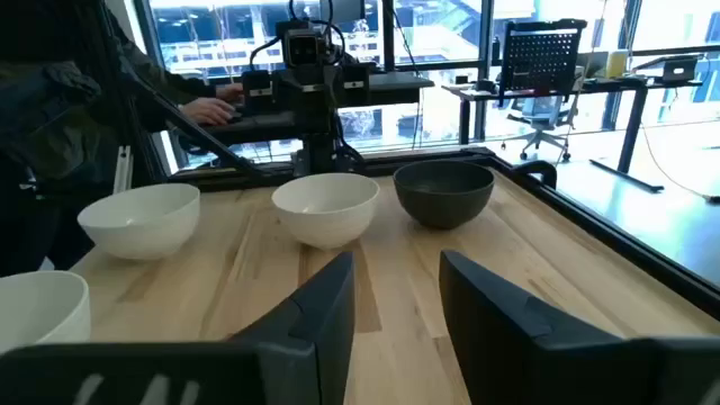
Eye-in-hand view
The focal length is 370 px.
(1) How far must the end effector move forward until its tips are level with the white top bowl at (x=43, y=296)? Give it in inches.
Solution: about 7.9 inches
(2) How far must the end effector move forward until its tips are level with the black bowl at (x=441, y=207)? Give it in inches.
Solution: about 14.7 inches
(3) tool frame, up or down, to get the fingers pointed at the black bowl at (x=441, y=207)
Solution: down
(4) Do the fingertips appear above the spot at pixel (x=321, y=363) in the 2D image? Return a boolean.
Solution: true
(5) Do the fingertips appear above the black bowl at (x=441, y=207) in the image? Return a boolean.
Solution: false
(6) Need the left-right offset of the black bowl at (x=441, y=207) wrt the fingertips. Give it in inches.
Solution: right: 3.6 inches
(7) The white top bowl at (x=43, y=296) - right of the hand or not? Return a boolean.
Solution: false
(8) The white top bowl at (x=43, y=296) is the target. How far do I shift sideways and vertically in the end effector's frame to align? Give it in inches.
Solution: left: 12.8 inches / down: 6.0 inches
